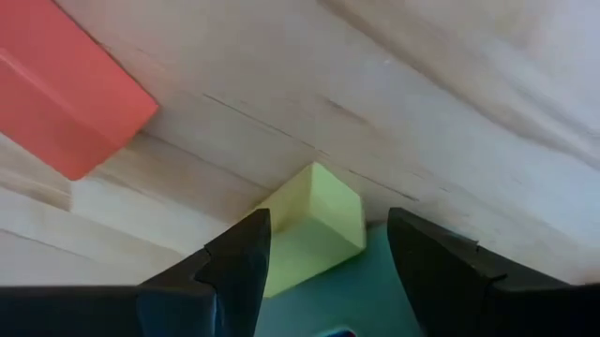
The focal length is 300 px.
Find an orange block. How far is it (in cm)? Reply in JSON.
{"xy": [76, 107], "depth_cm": 8.9}
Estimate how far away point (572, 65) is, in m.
0.094
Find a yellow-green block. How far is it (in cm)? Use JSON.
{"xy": [317, 218], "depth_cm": 10.6}
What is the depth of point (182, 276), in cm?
6.1
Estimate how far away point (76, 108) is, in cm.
8.9
